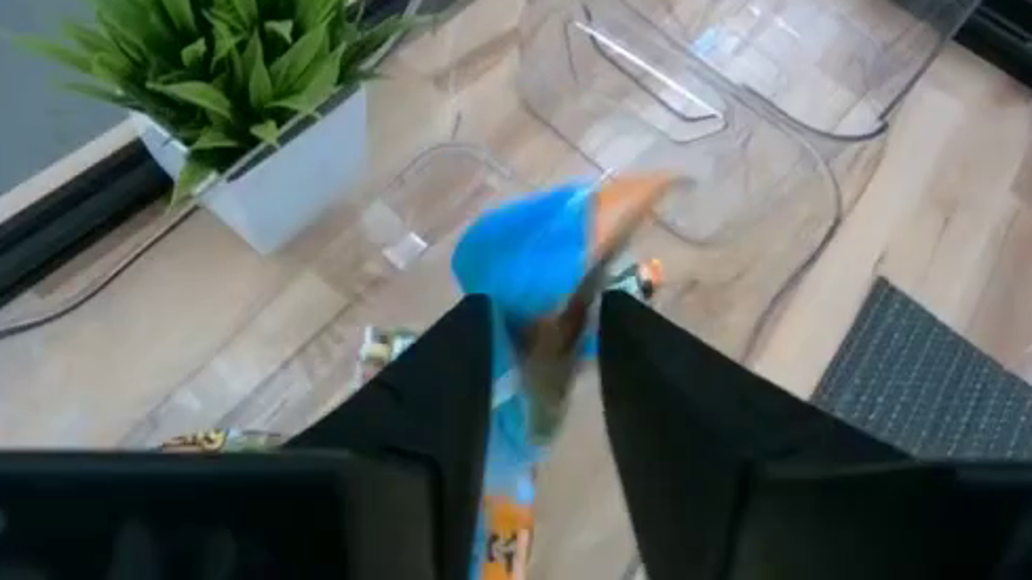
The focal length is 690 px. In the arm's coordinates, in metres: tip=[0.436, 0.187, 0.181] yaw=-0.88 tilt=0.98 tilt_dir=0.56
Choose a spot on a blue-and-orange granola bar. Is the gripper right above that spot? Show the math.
Blue-and-orange granola bar: at (543, 260)
Spot straight below the gripper: (426, 534)
Error right in the image ~ -0.002 m
Error up in the image ~ 0.012 m
Image right, in the arm's axes = (cos(yaw), sin(yaw)) = (cos(-0.88), sin(-0.88)) = (0.637, -0.771)
Image up, in the arm's axes = (-sin(yaw), cos(yaw)) = (0.771, 0.637)
Move = error right * image right + error up * image up = -0.002 * (0.637, -0.771) + 0.012 * (0.771, 0.637) = (0.008, 0.009) m
Goal = tip + move = (0.436, 0.187) + (0.008, 0.009) = (0.444, 0.196) m
Distance to move = sqrt(0.008**2 + 0.009**2) = 0.012 m
Lined up (within 0.02 m)? 0.012 < 0.02, so yes
